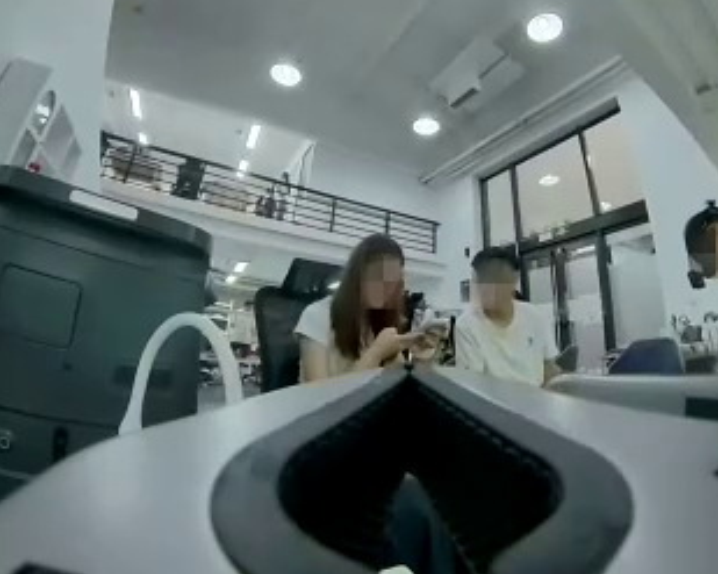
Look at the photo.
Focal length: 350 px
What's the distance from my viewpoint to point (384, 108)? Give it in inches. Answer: Point (384, 108) sits about 180.9 inches away.
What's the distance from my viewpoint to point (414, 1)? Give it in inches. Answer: Point (414, 1) sits about 118.3 inches away.
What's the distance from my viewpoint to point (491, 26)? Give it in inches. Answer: Point (491, 26) sits about 122.8 inches away.
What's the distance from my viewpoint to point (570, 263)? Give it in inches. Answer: Point (570, 263) sits about 150.8 inches away.
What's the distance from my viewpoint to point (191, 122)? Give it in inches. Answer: Point (191, 122) sits about 177.2 inches away.
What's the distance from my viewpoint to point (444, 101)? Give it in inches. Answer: Point (444, 101) sits about 169.8 inches away.
